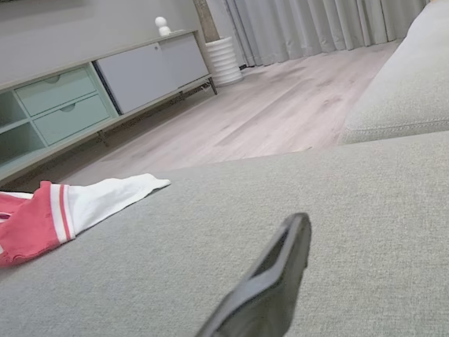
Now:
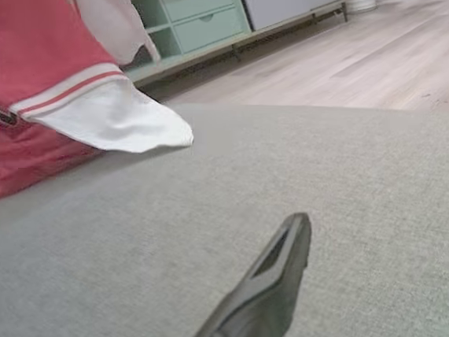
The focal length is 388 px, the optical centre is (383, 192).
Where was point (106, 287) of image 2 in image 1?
[148, 268]
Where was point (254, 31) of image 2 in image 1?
[121, 114]
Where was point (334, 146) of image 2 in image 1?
[263, 175]
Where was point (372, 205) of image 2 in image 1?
[299, 193]
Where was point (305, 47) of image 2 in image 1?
[179, 123]
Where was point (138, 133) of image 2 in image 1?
[103, 195]
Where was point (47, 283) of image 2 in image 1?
[97, 281]
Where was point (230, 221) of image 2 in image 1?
[215, 221]
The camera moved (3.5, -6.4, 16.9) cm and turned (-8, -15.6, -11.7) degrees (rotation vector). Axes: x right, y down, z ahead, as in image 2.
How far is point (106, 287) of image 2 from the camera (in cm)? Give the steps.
Match in image 1: (148, 268)
Lens distortion: small
Without the rotation = (148, 268) rotated by (8, 15.6, 11.7) degrees = (272, 174)
Shift in x = 272 - 106 = 166 px
Pixels from centre = 272 - 383 = -111 px
Depth = (focal length × move right - pixels from centre × move ahead) / shift = (388 × 3.5 - (-111) × 16.9) / 166 = (1358 - (-1875.9)) / 166 = 3233.9 / 166 = 19.5 cm
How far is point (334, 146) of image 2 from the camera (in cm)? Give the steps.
Match in image 1: (263, 175)
Lens distortion: small
Without the rotation = (263, 175) rotated by (8, 15.6, 11.7) degrees = (382, 109)
Shift in x = 382 - 334 = 48 px
Pixels from centre = 382 - 383 = -1 px
Depth = (focal length × move right - pixels from centre × move ahead) / shift = (388 × 3.5 - (-1) × 16.9) / 48 = (1358 - (-16.9)) / 48 = 1374.9 / 48 = 28.6 cm
